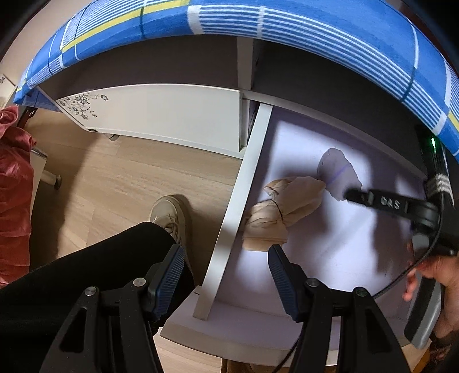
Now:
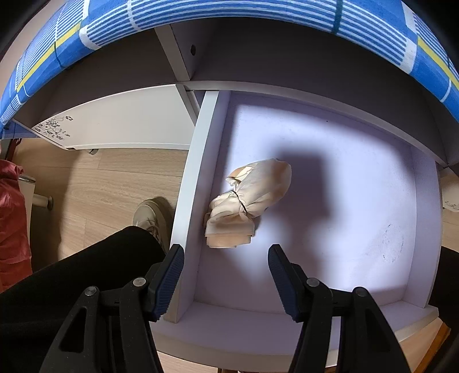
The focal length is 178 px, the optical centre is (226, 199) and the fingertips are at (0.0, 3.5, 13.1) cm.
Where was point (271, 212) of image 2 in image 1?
[299, 224]
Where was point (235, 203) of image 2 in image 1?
[274, 211]
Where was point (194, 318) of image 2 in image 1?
[218, 317]
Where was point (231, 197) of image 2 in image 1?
[270, 206]
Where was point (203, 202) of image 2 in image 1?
[245, 206]
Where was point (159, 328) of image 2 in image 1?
[190, 324]
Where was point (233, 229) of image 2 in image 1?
[269, 235]
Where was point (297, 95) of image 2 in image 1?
[337, 124]
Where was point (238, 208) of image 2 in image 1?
[276, 216]
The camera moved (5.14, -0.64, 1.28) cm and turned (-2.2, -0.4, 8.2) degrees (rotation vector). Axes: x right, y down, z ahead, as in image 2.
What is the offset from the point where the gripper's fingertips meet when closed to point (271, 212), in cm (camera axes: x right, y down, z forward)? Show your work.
Match in image 1: (299, 224)
Lens distortion: too large to triangulate
Depth by eye ≈ 22.6 cm
Right of the camera ≈ 5.9 cm
Down from the camera ≈ 1.7 cm
From the fingertips = (right, down, depth) − fingertips = (5.9, 1.7, 22.6) − (0.0, 3.5, 13.1) = (5.9, -1.8, 9.5) cm
Between the fingers? no
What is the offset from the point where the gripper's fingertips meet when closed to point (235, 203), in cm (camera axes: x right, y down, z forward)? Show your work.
Match in image 1: (274, 211)
Lens distortion: small
Without the rotation = (274, 211) rotated by (2.2, 0.4, -8.2) degrees = (276, 197)
Shift in x = 276 − 235 = 41 px
Pixels from centre = 276 − 226 = 50 px
Depth = (focal length × move right − pixels from centre × move ahead) / shift = (178 × 5.14 − 50 × 1.28) / 41 = (914.92 − 64) / 41 = 850.92 / 41 = 20.8 cm
Right of the camera = (x − centre x) × depth / focal length = (235 − 226) × 20.8 / 178 = 1.1 cm
Down from the camera = (y − centre y) × depth / focal length = (203 − 199) × 20.8 / 178 = 0.5 cm
From the fingertips = (right, down, depth) − fingertips = (1.1, 0.5, 20.8) − (0.0, 3.5, 13.1) = (1.1, -3.0, 7.7) cm
Between the fingers? no
